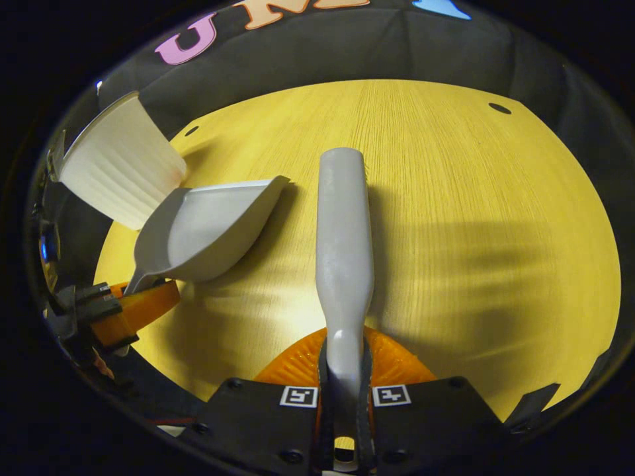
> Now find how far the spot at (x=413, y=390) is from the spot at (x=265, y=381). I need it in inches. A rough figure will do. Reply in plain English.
The vector from the spot at (x=265, y=381) to the spot at (x=413, y=390) has a length of 3 inches.
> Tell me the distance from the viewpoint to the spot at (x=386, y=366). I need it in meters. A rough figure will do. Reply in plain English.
Looking through the camera, the spot at (x=386, y=366) is about 0.08 meters away.
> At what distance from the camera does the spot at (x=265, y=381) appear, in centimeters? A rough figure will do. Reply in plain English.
Seen from the camera, the spot at (x=265, y=381) lies at a depth of 7 centimeters.
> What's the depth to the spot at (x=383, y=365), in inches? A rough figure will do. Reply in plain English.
Relative to the camera, the spot at (x=383, y=365) sits at a depth of 3 inches.
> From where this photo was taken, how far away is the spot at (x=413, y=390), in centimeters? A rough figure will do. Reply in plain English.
The estimated depth of the spot at (x=413, y=390) from the camera is 5 centimeters.
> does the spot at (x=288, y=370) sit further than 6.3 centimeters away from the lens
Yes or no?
Yes.
